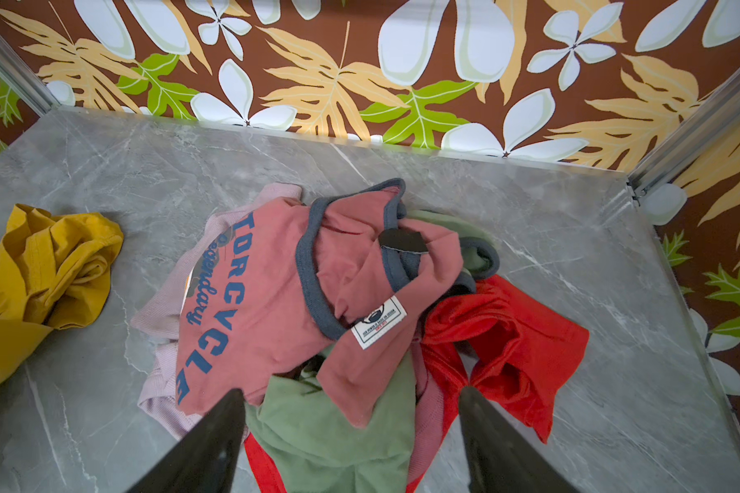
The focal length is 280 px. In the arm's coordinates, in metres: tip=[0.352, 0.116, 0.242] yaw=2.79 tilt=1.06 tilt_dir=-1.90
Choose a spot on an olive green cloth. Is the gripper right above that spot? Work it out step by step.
Olive green cloth: at (334, 457)
Where the gripper would land: (352, 424)
Gap right in the picture: about -0.014 m
Gap up in the picture: about -0.019 m
Picture right, in the arm's axes = (cos(yaw), sin(yaw)) = (cos(2.79), sin(2.79)) = (-0.939, 0.344)
Picture up, in the arm's axes = (-sin(yaw), cos(yaw)) = (-0.344, -0.939)
Move = gap right * picture right + gap up * picture up = -0.014 * (-0.939, 0.344) + (-0.019) * (-0.344, -0.939) = (0.020, 0.013) m
Target = tip + move = (0.352, 0.116) + (0.020, 0.013) = (0.372, 0.129) m
Length of the move = sqrt(0.020^2 + 0.013^2) = 0.024 m
Lined up (within 0.02 m)? 0.024 >= 0.02, so no
